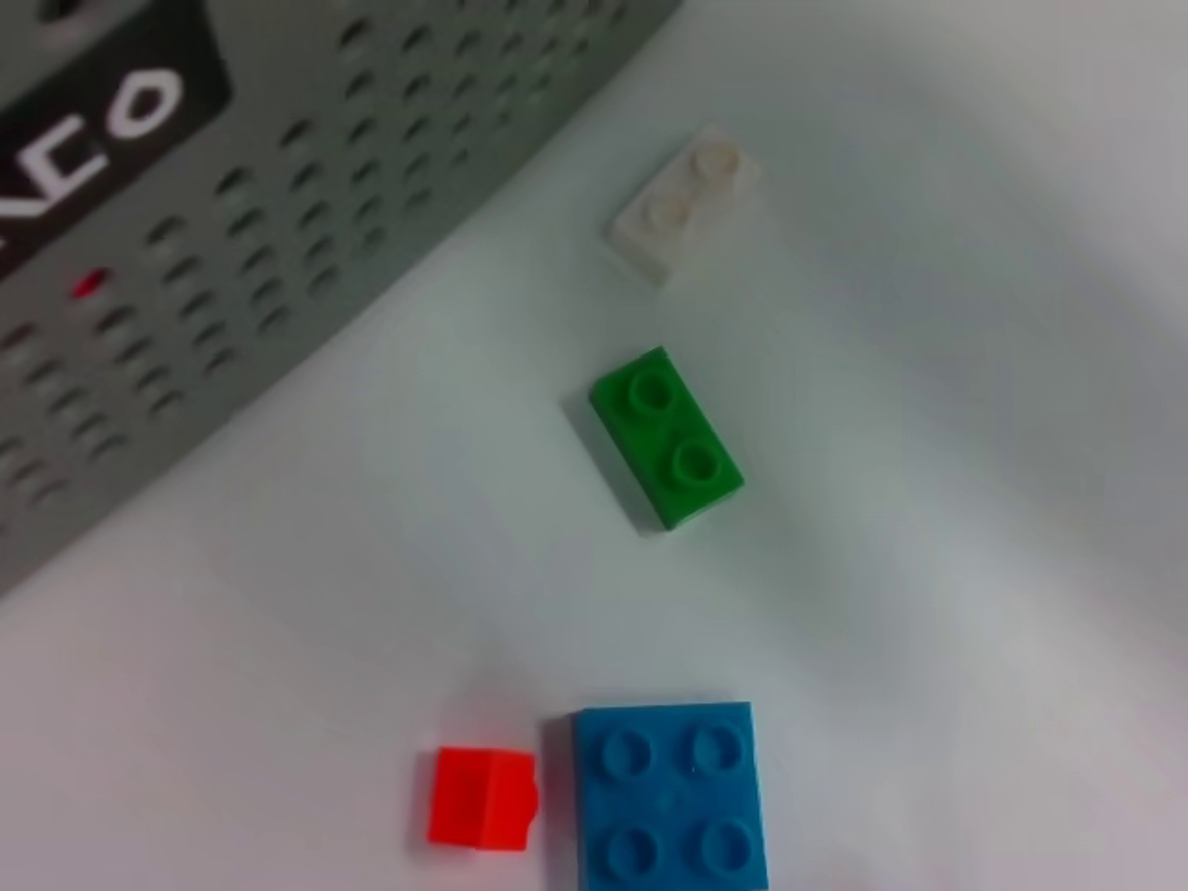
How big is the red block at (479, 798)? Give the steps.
Actual span ≈ 1.8 cm
Endpoints: (432, 794), (537, 804)
Span in the image = √((537 − 432)² + (804 − 794)²) = 105 px
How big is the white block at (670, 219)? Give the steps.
Actual span ≈ 3.2 cm
Endpoints: (630, 261), (740, 148)
Span in the image = √((740 − 630)² + (261 − 148)²) = 158 px
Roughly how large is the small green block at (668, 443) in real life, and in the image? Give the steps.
Actual span ≈ 3.1 cm
Endpoints: (623, 367), (707, 508)
Span in the image = √((707 − 623)² + (508 − 367)²) = 164 px
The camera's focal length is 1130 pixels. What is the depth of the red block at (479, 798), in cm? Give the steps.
Depth = focal length × actual span ÷ span in the image = 1130 × 1.8 ÷ 105 = 19.4 cm
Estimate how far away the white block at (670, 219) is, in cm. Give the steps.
Depth = focal length × actual span ÷ span in the image = 1130 × 3.2 ÷ 158 = 22.9 cm
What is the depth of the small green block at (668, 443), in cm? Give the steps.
Depth = focal length × actual span ÷ span in the image = 1130 × 3.1 ÷ 164 = 21.4 cm
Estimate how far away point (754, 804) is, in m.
0.19
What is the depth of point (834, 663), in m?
0.21
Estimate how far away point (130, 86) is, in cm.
10.8
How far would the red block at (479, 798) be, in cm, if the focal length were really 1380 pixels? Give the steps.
Depth = focal length × actual span ÷ span in the image = 1380 × 1.8 ÷ 105 = 23.7 cm
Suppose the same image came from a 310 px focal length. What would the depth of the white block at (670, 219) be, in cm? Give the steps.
Depth = focal length × actual span ÷ span in the image = 310 × 3.2 ÷ 158 = 6.3 cm
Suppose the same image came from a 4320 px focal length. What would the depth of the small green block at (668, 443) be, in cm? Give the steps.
Depth = focal length × actual span ÷ span in the image = 4320 × 3.1 ÷ 164 = 81.7 cm
